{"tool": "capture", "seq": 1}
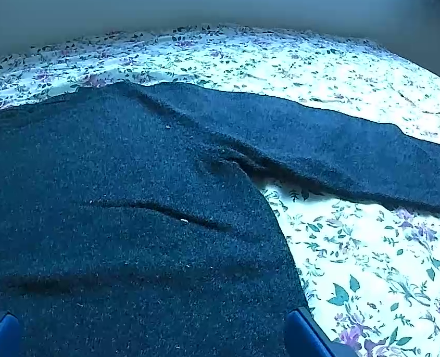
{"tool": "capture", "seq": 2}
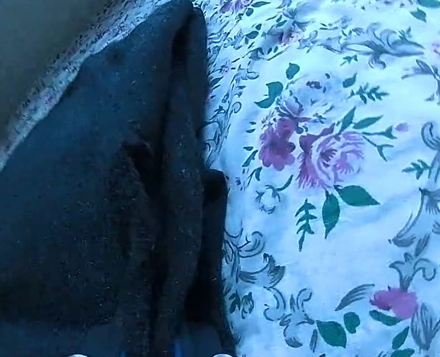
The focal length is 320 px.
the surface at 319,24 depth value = 6.0 inches
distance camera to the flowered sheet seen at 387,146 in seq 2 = 4.1 inches
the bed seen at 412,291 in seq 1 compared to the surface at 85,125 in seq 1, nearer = the bed seen at 412,291 in seq 1
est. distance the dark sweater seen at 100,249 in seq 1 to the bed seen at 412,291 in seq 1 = 8.8 inches
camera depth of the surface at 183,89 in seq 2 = 7.0 inches
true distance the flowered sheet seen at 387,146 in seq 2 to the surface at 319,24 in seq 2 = 3.3 inches
